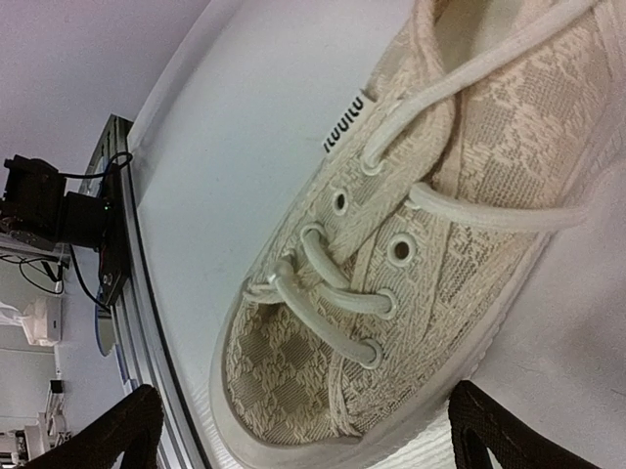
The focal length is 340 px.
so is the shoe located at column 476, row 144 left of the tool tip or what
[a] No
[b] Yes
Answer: [a]
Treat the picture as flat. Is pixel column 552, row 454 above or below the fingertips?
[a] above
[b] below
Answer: [b]
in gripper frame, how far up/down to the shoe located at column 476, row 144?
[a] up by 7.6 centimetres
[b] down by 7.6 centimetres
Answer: [a]
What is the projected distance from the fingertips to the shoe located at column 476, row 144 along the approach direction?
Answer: 0.9 centimetres
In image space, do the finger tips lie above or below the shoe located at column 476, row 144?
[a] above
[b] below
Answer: [b]
